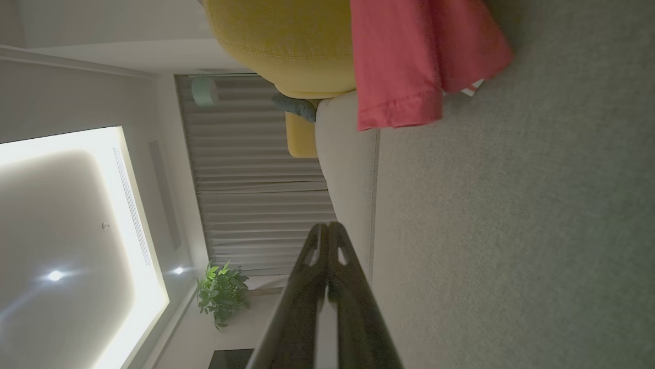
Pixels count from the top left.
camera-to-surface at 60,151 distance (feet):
6.7
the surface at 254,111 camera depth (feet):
12.4
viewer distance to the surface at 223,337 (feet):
10.1
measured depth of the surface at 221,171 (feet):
13.0
